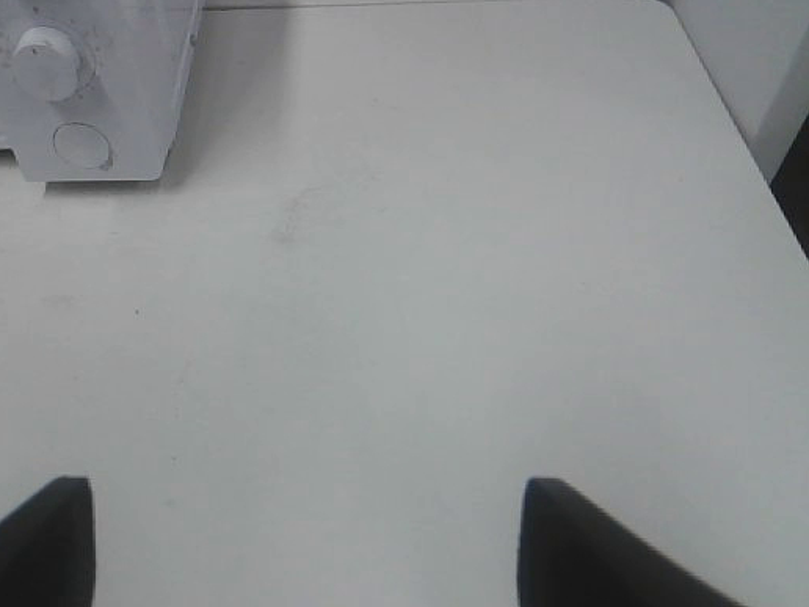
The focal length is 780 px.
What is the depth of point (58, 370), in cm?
43.9
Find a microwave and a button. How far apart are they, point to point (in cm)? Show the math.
Microwave: pixel (63, 74), depth ~ 43.9 cm
Button: pixel (80, 145), depth ~ 49.5 cm
Gap across the image ~ 2.7 cm
Depth gap = 49.5 - 43.9 = 5.6 cm
Total distance = sqrt(gap across the image**2 + depth gap**2) = sqrt(2.7**2 + 5.6**2) = 6.2 cm
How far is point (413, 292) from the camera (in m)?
0.464
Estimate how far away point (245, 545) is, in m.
0.369
